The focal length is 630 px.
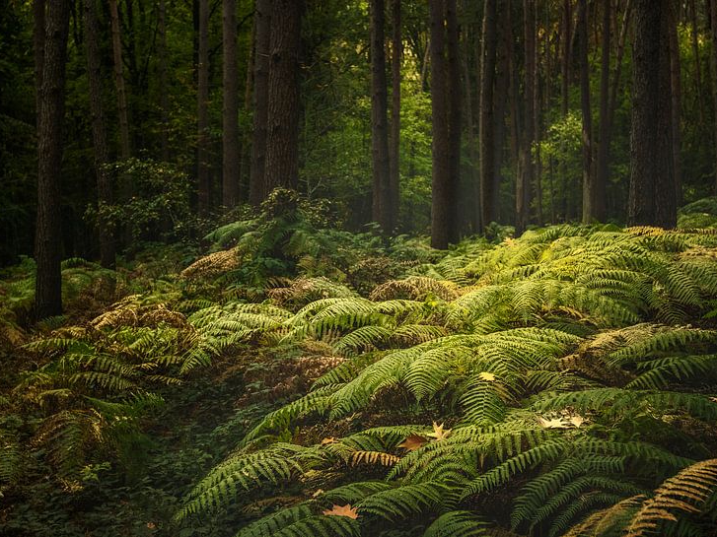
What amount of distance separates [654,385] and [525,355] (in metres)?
0.88

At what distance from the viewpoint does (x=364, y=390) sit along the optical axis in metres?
4.44

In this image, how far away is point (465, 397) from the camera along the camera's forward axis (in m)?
4.47

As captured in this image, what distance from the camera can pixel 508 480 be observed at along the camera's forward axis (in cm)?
347

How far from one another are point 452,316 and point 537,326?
2.54ft

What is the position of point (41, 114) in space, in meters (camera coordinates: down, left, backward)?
(-2.14, 4.41, -8.66)

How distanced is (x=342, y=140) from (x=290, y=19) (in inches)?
523

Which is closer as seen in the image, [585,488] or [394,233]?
[585,488]

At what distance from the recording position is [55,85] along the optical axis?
8603 millimetres

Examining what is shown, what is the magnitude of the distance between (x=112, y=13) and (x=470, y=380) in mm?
17597

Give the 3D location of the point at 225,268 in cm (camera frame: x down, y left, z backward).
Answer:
(0, 185, -867)

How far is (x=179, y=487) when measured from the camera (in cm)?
449

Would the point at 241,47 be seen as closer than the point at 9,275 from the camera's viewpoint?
No

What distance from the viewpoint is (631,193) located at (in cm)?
969

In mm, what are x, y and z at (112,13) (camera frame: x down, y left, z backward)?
(-7364, 7080, -17952)

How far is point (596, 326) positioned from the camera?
572 cm

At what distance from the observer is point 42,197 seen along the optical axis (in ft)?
29.3

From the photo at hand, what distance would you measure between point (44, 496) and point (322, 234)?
573 centimetres

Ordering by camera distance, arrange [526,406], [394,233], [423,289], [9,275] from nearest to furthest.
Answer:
1. [526,406]
2. [423,289]
3. [9,275]
4. [394,233]

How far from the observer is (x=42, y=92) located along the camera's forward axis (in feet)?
28.3

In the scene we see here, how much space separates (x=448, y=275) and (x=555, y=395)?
173 inches

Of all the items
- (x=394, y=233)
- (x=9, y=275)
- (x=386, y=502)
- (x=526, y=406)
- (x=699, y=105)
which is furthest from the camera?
(x=699, y=105)

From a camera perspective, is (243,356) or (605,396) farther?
(243,356)
